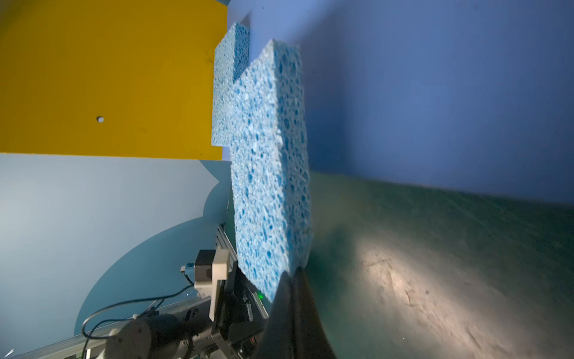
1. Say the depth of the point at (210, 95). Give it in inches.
10.7
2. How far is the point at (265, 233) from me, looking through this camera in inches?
4.1
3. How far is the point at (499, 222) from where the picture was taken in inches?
6.4
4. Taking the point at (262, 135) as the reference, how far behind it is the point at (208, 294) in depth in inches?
7.8
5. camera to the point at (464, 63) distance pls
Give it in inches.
2.6
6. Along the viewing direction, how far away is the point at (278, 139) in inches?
3.7
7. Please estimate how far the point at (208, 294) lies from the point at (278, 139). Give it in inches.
12.1
